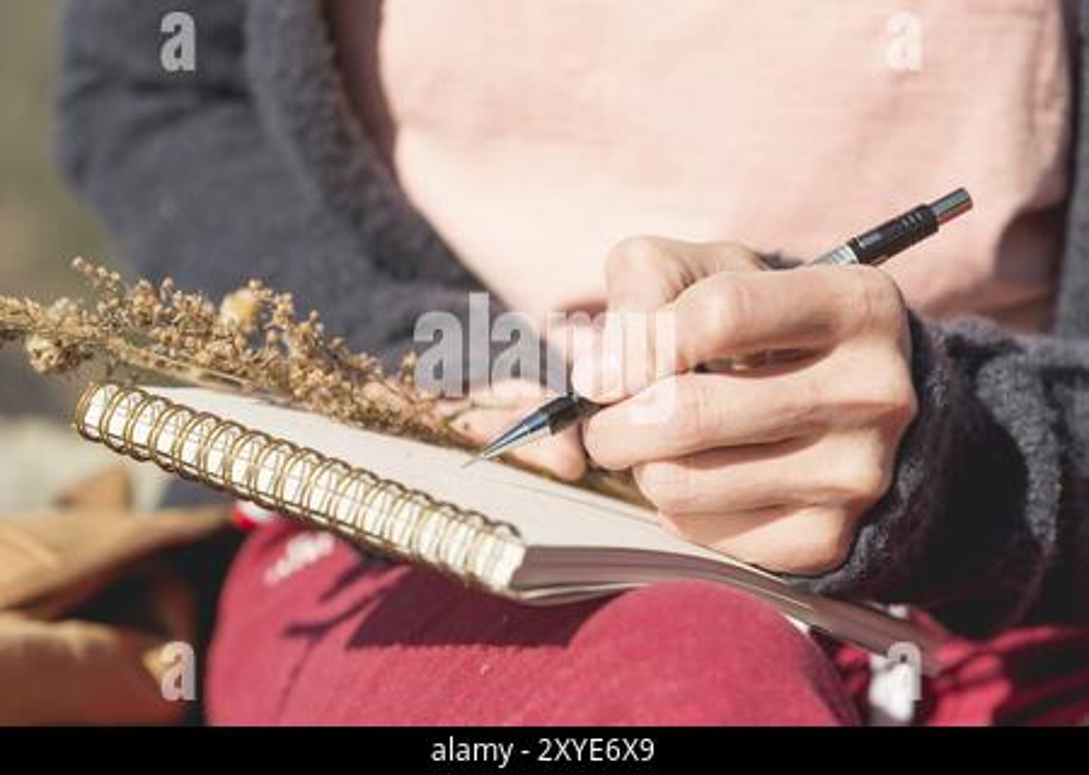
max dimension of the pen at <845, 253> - 149 millimeters.
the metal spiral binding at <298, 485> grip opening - 17 millimeters.
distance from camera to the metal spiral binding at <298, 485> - 615 millimeters.
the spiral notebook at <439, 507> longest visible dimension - 218 millimeters.
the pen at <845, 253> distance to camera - 673 millimeters.
